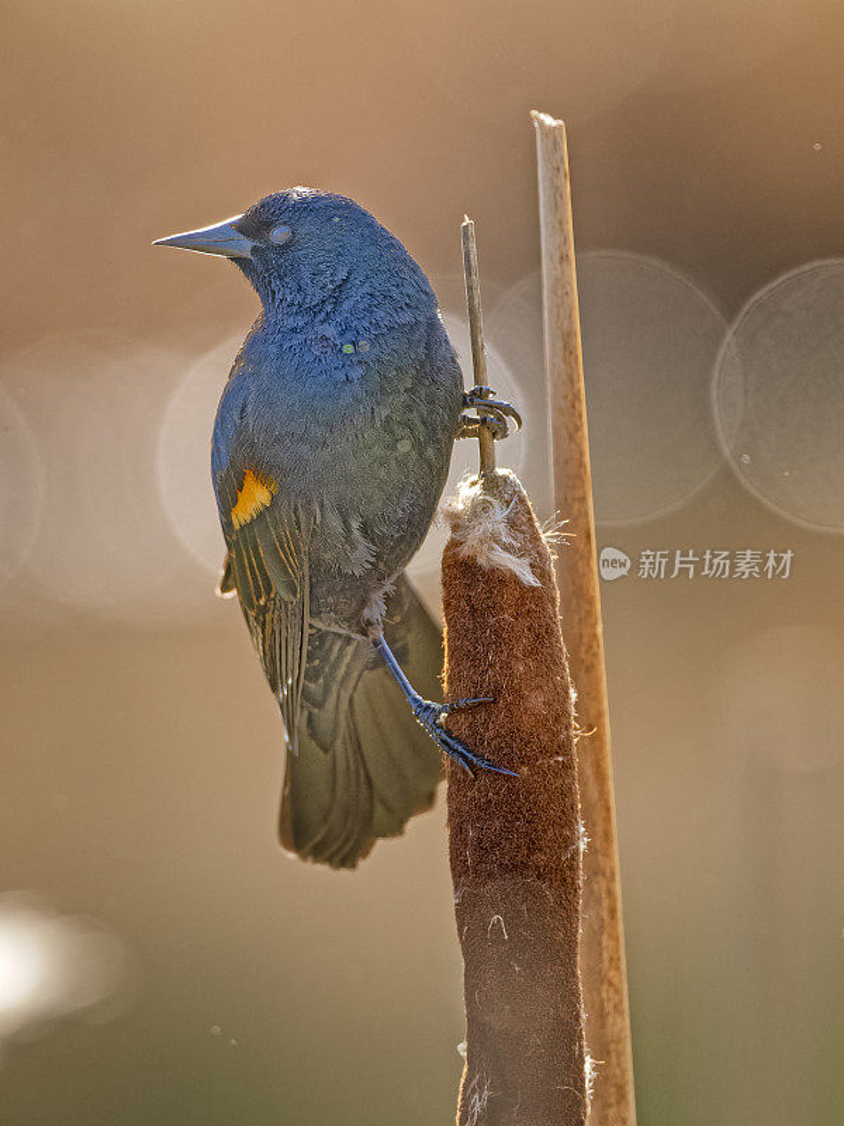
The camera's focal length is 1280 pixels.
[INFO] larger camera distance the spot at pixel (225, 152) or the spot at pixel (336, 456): spot at pixel (225, 152)
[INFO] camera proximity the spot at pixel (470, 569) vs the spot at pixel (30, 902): spot at pixel (470, 569)
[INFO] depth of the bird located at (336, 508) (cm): 32.0
